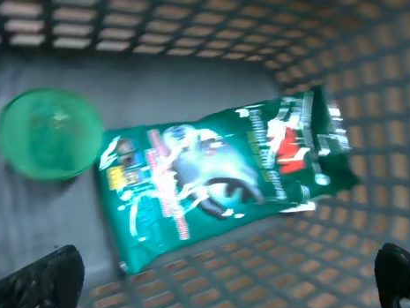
gripper advance to level with the lid at (x=46, y=134) ... 11 cm
end effector tip to the packet at (x=222, y=177) distance ... 22 cm
fingertip-to-lid at (x=46, y=134) lateral offset ... left: 13 cm
